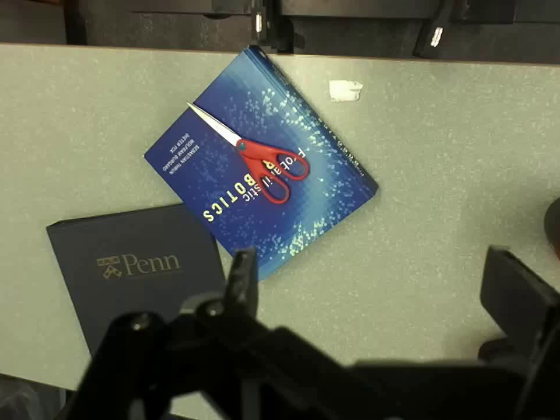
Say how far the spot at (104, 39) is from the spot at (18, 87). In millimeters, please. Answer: 931 mm
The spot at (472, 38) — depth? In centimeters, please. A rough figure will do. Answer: 120 cm
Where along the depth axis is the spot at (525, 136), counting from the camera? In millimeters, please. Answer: 491 mm
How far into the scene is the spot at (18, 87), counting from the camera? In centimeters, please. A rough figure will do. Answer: 64 cm
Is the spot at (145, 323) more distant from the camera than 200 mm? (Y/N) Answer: N
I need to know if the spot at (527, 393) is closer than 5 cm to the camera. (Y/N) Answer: N
